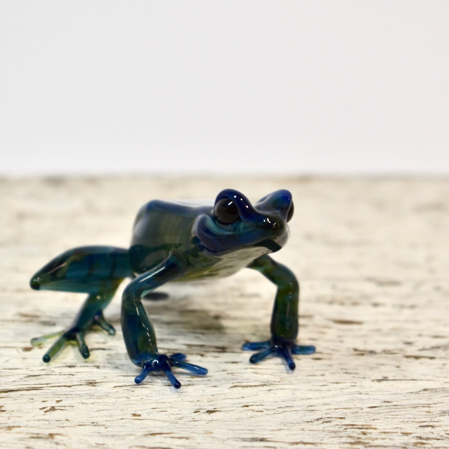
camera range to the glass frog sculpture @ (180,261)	22 cm
